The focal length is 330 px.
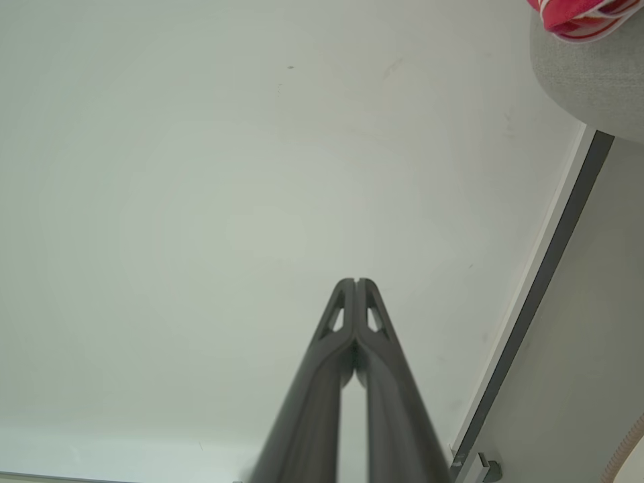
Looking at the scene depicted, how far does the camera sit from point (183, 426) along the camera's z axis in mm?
952

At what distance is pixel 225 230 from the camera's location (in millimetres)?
676

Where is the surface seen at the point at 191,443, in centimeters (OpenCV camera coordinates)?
(-39.8, 61.6, 99.0)

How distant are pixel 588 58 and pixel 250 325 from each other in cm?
74.2

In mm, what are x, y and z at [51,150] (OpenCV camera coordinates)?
(-463, -156, 615)

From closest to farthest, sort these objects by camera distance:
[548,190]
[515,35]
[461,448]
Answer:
[515,35] → [548,190] → [461,448]

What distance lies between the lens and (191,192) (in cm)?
64.4

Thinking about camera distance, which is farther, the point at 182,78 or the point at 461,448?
the point at 461,448

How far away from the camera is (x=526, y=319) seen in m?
0.73

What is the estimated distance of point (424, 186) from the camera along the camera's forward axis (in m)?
0.61

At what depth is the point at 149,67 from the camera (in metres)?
0.56

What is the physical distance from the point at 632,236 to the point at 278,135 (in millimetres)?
635

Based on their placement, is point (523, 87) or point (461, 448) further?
point (461, 448)

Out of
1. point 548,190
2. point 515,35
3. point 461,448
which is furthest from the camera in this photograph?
point 461,448

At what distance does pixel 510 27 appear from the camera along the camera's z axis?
0.50 m

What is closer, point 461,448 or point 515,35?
point 515,35

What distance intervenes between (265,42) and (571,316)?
763 mm

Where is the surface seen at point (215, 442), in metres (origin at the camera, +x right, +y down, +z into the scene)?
(-0.325, 0.611, 0.984)

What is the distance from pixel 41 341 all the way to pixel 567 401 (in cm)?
118.9

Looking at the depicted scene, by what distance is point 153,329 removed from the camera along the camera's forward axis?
79.0 centimetres

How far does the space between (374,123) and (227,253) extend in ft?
1.26

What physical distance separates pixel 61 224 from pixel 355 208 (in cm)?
56.4

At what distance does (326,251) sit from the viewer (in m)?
0.69
